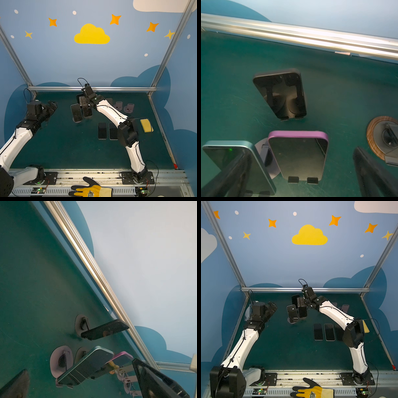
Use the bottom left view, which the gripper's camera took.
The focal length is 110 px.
Input: What's the distance from the claw tips to the teal phone near (86, 366) in cm? Tell me briefly.
Output: The fingertips are 17.7 cm from the teal phone near (86, 366).
